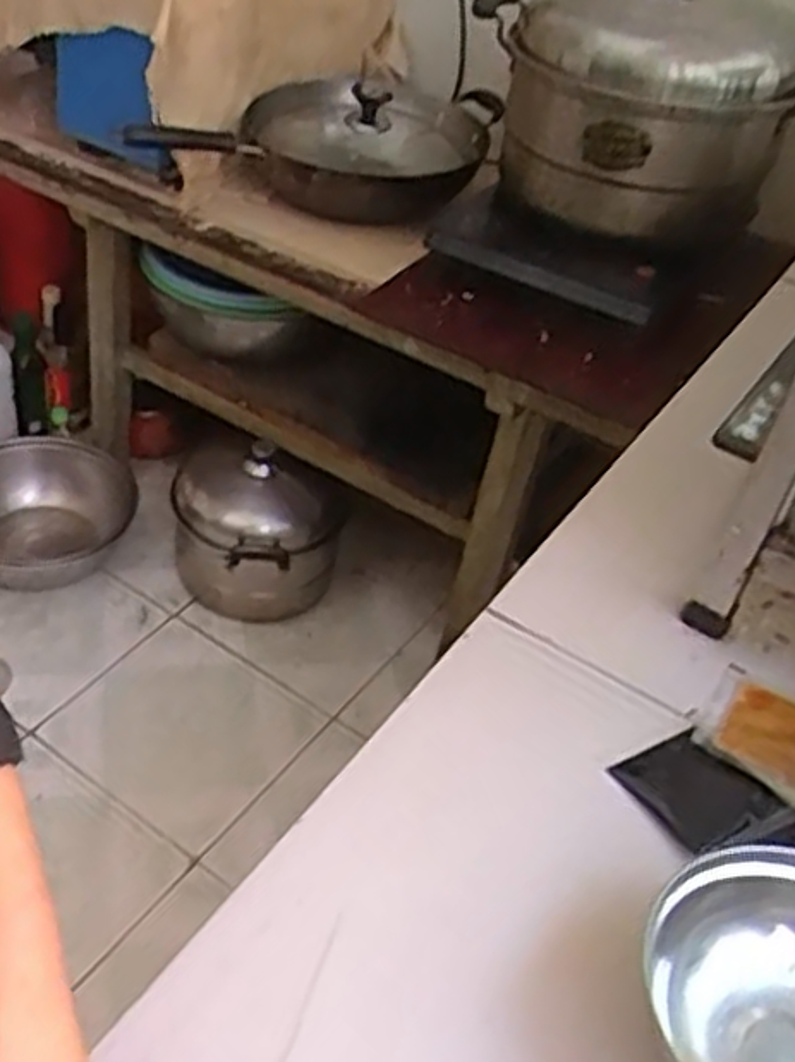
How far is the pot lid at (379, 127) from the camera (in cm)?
151.8
